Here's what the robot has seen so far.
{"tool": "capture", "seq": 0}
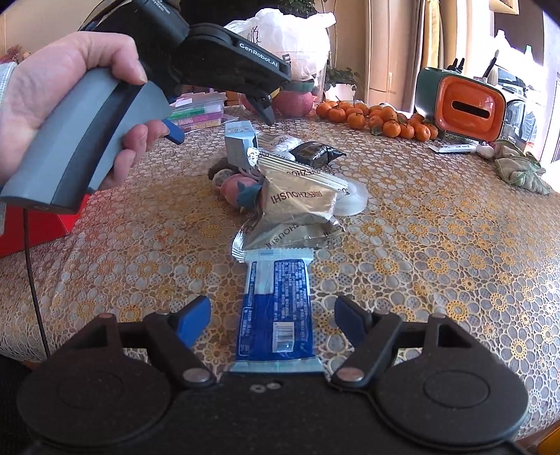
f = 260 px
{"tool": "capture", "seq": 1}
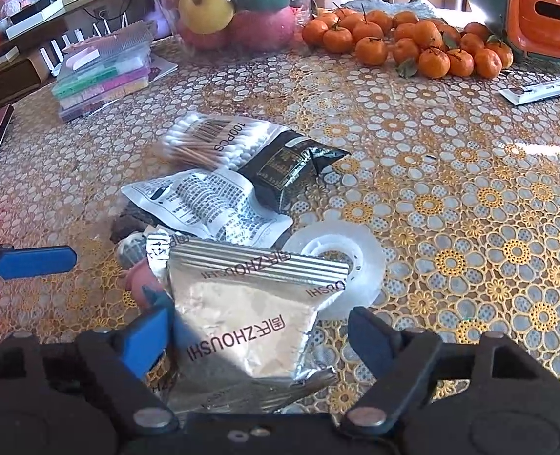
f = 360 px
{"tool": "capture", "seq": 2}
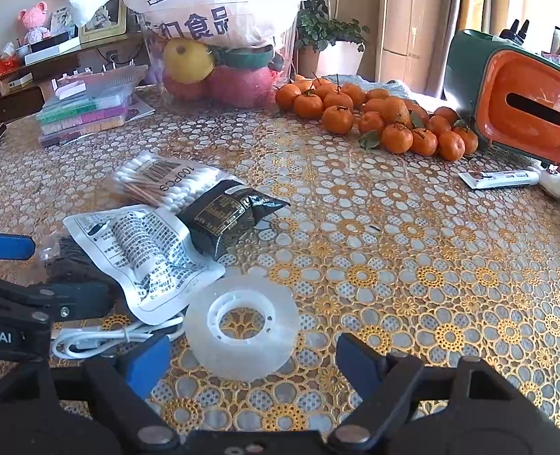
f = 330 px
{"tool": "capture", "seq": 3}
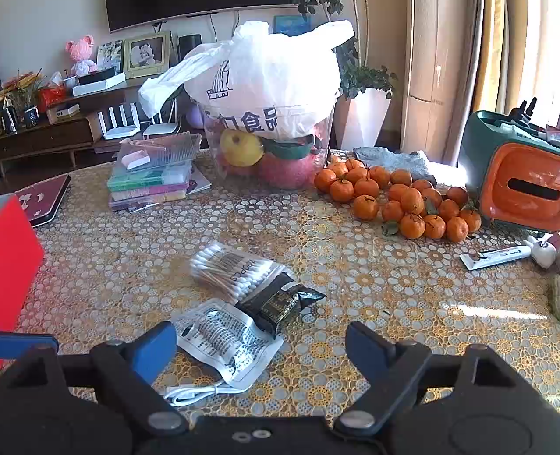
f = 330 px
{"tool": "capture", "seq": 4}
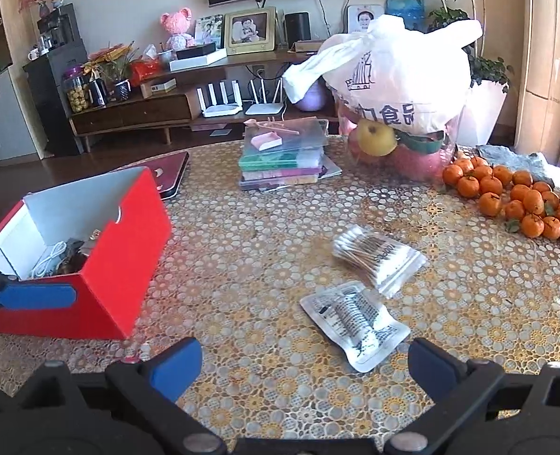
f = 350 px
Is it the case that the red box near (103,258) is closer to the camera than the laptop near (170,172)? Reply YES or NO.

YES

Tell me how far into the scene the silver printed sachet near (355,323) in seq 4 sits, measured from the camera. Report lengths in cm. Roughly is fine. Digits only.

32

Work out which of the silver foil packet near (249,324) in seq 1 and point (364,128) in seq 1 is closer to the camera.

silver foil packet near (249,324) in seq 1

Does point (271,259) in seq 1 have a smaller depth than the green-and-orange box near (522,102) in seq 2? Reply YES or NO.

YES

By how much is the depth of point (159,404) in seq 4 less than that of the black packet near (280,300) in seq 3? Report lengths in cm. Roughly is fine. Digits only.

23

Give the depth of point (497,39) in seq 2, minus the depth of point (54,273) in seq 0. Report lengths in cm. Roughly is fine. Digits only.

9

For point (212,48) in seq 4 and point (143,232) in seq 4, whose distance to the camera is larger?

point (212,48) in seq 4

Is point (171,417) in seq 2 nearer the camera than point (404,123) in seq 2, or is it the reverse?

point (171,417) in seq 2

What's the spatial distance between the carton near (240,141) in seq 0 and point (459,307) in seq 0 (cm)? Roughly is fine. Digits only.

23

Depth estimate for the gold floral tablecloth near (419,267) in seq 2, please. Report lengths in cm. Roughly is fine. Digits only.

22

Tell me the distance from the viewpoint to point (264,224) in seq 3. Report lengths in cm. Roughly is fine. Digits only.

44

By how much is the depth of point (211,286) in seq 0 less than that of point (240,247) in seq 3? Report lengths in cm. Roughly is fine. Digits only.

22

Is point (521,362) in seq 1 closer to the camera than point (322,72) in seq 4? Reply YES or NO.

YES

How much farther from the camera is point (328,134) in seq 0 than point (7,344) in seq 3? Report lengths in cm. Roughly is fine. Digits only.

29

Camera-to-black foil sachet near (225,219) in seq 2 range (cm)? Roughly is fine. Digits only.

21

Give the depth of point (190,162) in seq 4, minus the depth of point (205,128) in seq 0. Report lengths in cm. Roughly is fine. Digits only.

22

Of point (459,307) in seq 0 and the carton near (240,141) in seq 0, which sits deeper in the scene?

carton near (240,141) in seq 0

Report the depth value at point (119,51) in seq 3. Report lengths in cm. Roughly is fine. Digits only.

169

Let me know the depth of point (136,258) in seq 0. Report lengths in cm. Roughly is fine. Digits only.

21

